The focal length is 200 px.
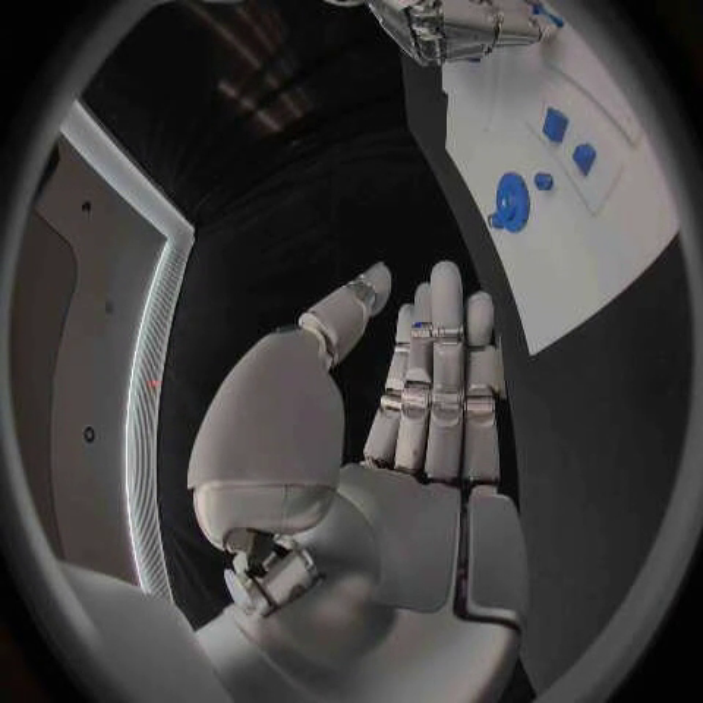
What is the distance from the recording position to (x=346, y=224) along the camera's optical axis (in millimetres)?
830

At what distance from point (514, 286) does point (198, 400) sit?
4.320 ft

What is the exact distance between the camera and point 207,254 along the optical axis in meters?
1.183

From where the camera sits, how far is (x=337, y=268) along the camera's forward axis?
0.792 m

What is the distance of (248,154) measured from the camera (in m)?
1.023

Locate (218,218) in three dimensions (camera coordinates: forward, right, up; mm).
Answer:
(1247, -1080, 860)

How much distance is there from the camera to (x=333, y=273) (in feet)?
2.602

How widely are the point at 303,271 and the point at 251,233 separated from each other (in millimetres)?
534

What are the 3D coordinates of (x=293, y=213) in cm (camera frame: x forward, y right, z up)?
(95.7, -32.7, 60.8)

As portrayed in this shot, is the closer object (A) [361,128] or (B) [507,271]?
(B) [507,271]

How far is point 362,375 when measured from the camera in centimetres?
67.6

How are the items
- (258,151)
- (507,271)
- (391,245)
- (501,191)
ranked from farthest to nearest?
(258,151) > (391,245) > (507,271) > (501,191)

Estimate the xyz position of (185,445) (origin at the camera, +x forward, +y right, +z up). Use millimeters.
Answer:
(877, -992, -436)

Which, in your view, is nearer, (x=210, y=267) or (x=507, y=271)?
(x=507, y=271)

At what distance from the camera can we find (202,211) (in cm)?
125.6

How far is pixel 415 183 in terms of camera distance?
77.9 centimetres

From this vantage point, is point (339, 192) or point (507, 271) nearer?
point (507, 271)

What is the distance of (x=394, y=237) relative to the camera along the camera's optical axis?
2.447ft

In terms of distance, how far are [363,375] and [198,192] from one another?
1775 millimetres

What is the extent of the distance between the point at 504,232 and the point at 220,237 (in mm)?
1599

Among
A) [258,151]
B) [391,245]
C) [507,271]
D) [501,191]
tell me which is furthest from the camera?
[258,151]

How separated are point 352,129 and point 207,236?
1.266m

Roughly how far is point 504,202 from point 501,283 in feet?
0.453
